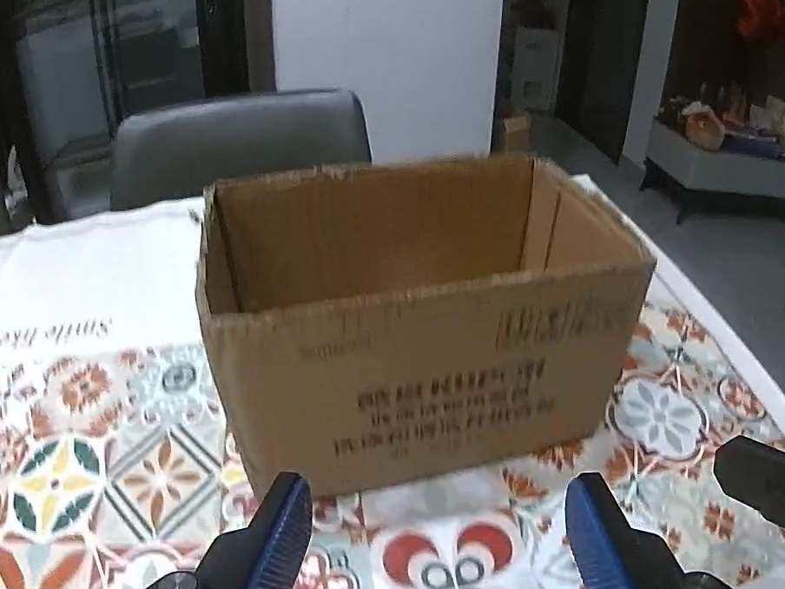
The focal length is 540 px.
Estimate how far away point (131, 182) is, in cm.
62.2
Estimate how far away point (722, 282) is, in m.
1.857
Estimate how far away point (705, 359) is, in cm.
43.3
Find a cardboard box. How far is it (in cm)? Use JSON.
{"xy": [399, 323], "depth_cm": 23.4}
